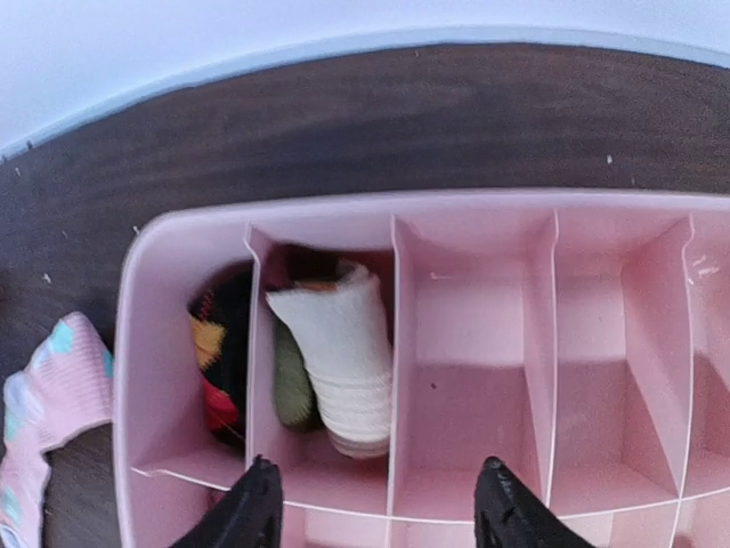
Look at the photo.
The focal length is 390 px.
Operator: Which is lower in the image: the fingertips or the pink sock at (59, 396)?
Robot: In the image, the fingertips appear lower than the pink sock at (59, 396).
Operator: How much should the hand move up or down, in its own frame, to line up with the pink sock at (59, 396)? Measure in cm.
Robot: You'd move 8.6cm down.
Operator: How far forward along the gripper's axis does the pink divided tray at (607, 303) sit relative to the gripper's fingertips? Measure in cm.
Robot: Approx. 10.1cm.
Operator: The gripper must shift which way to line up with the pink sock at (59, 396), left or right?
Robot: It's left for the pink sock at (59, 396).
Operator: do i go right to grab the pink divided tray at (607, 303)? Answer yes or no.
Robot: Yes
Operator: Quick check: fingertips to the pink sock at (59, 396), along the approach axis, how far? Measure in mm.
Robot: Approx. 96mm.
